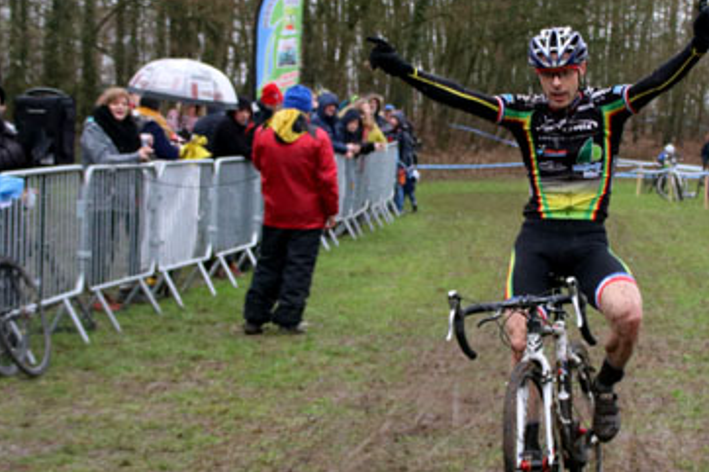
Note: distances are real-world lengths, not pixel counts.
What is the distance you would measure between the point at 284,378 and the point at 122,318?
2.90 metres

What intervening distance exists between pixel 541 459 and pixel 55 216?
584 centimetres

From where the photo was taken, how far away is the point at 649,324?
10.9 metres

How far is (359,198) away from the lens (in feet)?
65.1

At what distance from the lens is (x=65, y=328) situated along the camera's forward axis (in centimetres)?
1054

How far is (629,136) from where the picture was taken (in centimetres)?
5104

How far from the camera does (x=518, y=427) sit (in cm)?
462

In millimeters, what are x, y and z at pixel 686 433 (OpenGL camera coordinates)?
(2003, -1197, -7040)

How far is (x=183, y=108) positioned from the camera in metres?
19.0

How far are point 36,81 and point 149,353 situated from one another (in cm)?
2148

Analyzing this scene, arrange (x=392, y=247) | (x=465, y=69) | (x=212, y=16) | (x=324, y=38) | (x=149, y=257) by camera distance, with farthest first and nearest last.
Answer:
(x=465, y=69)
(x=324, y=38)
(x=212, y=16)
(x=392, y=247)
(x=149, y=257)

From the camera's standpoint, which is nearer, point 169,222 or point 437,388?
point 437,388

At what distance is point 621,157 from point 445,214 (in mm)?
23068

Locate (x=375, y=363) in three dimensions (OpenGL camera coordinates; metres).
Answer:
(0.17, -1.00, -9.37)

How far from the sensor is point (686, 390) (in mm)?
8191

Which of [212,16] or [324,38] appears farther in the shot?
[324,38]

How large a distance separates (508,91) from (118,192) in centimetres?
2901

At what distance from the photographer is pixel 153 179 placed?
1119cm

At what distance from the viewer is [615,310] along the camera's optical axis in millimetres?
5126

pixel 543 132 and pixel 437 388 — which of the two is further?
pixel 437 388

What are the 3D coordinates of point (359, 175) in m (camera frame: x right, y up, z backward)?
(0.09, 1.01, -19.68)

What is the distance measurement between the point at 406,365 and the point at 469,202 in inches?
739

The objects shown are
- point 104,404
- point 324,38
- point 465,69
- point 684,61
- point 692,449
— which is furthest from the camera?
point 465,69
